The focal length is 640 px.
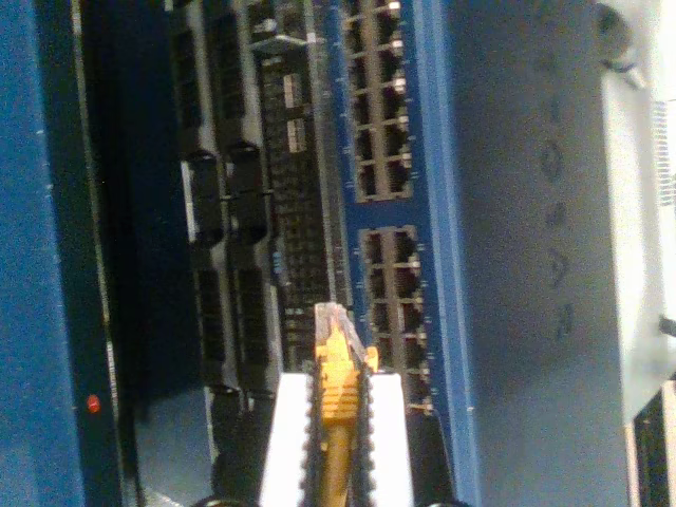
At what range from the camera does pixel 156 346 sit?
334mm

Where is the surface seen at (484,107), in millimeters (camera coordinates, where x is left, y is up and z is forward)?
(-58, 60, 270)

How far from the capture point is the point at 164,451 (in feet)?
1.12

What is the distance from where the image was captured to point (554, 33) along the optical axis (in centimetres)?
33.4

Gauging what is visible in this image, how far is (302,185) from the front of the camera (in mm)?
263

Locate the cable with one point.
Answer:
[336, 421]

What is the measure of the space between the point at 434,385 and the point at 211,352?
0.11 m

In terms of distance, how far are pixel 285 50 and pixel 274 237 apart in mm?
75

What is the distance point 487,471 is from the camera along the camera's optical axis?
0.26 meters

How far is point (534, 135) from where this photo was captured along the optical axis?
310 millimetres

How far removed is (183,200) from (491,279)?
0.15 metres

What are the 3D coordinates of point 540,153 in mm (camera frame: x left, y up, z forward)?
(-95, 48, 315)

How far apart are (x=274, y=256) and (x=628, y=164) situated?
0.46 meters

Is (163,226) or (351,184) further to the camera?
(163,226)

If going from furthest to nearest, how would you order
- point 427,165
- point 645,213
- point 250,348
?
point 645,213 → point 250,348 → point 427,165

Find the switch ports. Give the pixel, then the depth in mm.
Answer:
[387, 190], 249 mm

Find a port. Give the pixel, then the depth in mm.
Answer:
[409,316], 249 mm

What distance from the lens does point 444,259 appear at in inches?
9.50

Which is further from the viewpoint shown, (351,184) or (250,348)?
(250,348)

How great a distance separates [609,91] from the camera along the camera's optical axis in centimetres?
57.0
